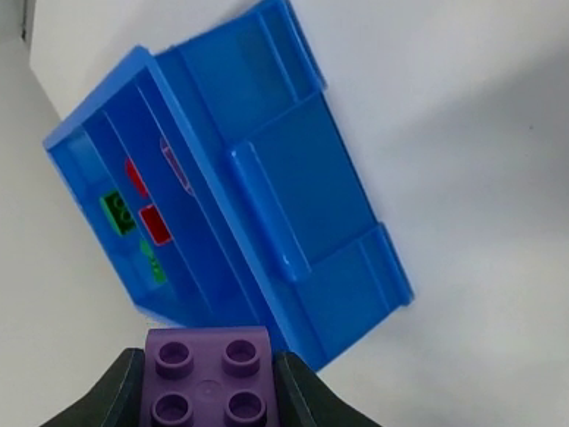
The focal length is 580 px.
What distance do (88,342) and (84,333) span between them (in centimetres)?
1.5

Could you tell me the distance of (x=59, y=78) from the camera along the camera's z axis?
0.71m

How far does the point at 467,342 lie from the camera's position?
32.7cm

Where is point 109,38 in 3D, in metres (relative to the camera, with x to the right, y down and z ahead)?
(-0.158, -0.156, 0.520)

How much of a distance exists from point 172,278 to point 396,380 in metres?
0.23

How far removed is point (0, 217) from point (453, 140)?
0.74 metres

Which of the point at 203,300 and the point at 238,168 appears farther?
the point at 203,300

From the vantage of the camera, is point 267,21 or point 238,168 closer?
point 238,168

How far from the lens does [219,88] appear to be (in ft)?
0.92

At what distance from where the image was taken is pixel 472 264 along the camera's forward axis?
0.29 metres

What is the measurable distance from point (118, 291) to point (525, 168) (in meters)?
0.74

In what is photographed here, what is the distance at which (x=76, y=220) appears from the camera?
2.830 feet

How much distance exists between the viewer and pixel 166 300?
1.792 feet

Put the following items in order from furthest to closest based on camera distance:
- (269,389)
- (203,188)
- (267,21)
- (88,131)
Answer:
1. (88,131)
2. (203,188)
3. (267,21)
4. (269,389)

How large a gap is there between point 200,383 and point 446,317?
0.765 feet

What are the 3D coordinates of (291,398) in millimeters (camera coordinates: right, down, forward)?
(1, 34, 104)

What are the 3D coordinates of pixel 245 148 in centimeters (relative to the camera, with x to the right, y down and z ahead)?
(-1.9, -3.0, 28.0)

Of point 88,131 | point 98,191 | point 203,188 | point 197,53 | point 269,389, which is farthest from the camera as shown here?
point 98,191

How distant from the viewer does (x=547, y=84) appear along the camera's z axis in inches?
8.62

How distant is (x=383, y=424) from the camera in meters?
0.47

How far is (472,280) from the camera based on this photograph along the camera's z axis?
0.982ft

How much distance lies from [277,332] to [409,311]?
8.4 centimetres

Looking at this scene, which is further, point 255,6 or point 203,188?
point 203,188
